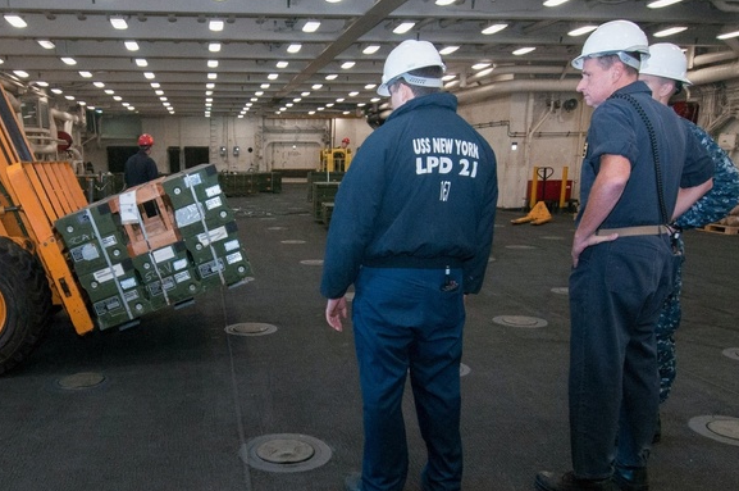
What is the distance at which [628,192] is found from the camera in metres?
2.97

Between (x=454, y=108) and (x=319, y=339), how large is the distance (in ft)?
11.5

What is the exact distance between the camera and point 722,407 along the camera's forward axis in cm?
466

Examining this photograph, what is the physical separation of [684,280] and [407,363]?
7.91 metres

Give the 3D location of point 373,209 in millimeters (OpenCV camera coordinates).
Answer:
(2, -141, 2711)

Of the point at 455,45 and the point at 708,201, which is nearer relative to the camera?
the point at 708,201

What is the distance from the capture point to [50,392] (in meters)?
4.28

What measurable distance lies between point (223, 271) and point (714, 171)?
3271mm

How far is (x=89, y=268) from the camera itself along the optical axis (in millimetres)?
4640

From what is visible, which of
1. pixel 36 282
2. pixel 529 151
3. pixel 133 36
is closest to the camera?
pixel 36 282

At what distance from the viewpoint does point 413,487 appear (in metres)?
3.26

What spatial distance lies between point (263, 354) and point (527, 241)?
9887 mm

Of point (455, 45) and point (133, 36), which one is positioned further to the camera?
point (455, 45)

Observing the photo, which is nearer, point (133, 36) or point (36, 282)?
point (36, 282)

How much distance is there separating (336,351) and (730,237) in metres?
13.0

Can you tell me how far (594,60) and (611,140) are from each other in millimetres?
466

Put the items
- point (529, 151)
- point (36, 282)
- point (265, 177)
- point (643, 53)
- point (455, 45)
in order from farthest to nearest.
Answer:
point (265, 177) → point (529, 151) → point (455, 45) → point (36, 282) → point (643, 53)

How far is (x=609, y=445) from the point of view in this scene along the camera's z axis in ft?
10.1

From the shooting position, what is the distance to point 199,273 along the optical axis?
498 centimetres

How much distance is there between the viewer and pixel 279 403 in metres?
4.33

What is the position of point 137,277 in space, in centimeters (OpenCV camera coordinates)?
(-183, 25, 481)

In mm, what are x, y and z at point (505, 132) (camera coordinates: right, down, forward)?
(4583, -3846, 23941)

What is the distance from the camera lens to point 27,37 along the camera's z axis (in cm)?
1349
